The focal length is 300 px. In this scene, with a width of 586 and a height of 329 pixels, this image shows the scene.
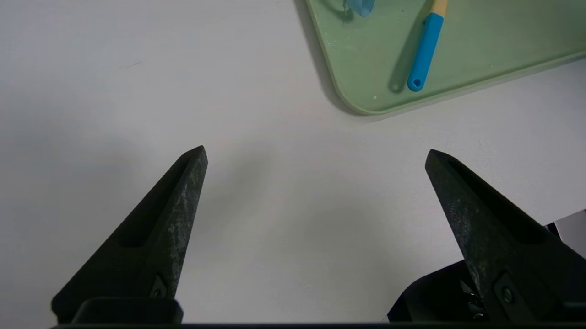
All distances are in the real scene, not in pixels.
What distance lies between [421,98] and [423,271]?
0.492 feet

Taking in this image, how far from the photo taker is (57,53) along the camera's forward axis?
0.717 ft

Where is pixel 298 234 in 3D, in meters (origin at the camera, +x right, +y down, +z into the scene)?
(0.005, 0.054, 0.236)

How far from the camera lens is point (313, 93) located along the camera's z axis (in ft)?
0.808

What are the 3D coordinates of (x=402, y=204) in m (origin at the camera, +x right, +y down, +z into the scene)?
(0.094, 0.032, 0.251)

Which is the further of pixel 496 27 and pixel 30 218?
pixel 496 27

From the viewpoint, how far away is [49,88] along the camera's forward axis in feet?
0.708

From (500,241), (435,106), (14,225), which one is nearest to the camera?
(500,241)

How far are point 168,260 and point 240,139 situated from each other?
15.8 cm

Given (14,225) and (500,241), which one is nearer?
(500,241)

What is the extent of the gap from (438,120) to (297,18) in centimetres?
15.3

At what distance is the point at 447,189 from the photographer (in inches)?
4.13

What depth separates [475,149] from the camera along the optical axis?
0.873ft

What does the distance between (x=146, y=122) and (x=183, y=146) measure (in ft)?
0.110

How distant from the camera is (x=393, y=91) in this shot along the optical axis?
25.4 centimetres

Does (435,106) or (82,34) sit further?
(435,106)

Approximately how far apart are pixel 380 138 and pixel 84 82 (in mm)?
238

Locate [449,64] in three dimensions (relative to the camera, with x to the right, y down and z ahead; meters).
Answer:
(0.142, -0.092, 0.265)

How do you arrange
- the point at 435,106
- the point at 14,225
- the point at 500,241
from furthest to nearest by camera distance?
the point at 435,106 > the point at 14,225 > the point at 500,241

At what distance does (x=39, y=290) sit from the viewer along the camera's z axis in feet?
0.673

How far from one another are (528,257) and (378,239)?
18.1cm

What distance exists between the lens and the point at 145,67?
0.227m

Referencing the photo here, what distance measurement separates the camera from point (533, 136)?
276 mm
